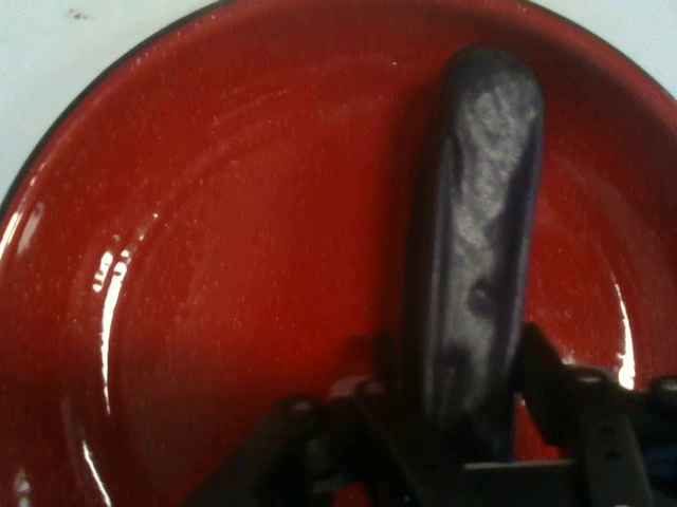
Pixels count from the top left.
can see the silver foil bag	no
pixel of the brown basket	not in view
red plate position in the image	(212, 264)
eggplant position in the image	(482, 211)
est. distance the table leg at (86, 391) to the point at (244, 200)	not in frame
